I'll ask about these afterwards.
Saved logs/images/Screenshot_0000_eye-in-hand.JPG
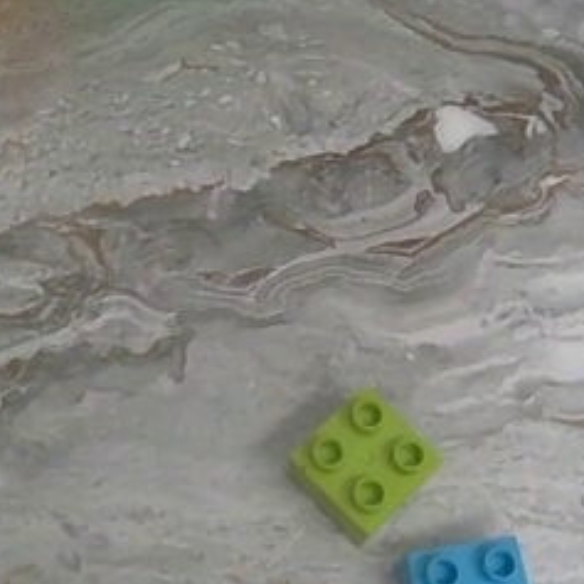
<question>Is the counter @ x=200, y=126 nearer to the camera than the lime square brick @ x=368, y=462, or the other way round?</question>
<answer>lime square brick</answer>
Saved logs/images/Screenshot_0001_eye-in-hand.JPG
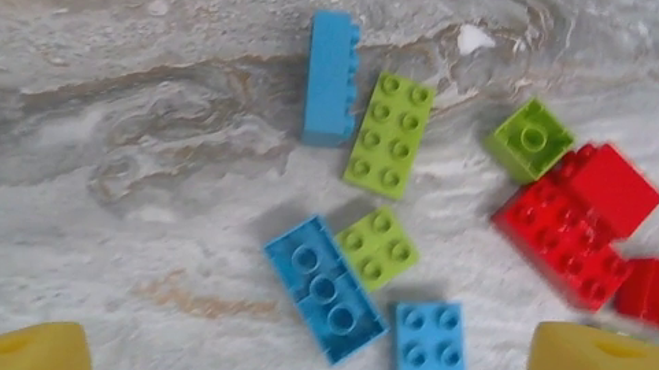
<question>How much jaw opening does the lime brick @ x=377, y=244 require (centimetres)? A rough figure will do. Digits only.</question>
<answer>3</answer>
